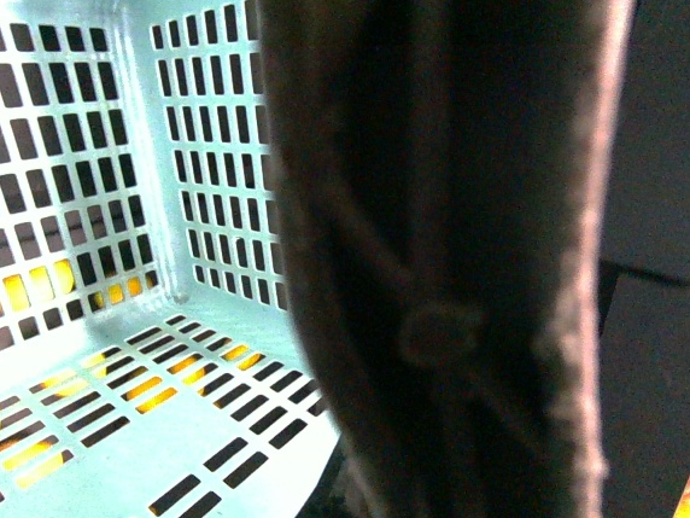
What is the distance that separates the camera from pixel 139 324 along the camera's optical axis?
1.054 ft

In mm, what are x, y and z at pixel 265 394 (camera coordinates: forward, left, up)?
(268, 44, -76)

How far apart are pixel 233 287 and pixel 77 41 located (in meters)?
0.170

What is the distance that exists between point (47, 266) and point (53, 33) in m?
0.129

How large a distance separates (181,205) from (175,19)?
0.363ft

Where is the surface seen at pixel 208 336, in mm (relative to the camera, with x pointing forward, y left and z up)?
(310, 88, -50)

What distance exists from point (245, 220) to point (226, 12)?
0.115 metres

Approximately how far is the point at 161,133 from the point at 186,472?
204mm

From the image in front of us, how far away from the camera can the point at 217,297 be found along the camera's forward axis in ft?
1.091

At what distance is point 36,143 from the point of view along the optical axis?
0.880 feet

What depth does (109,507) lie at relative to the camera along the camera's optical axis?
8.04 inches

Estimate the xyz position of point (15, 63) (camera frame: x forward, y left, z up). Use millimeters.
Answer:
(256, 171, 101)

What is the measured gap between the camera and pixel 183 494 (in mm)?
217

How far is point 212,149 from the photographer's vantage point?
0.297 m

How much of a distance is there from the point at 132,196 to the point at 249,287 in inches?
3.79

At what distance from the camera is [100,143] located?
0.296 m

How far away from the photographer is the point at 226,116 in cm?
29.9

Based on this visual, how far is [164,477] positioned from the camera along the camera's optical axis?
0.217 m
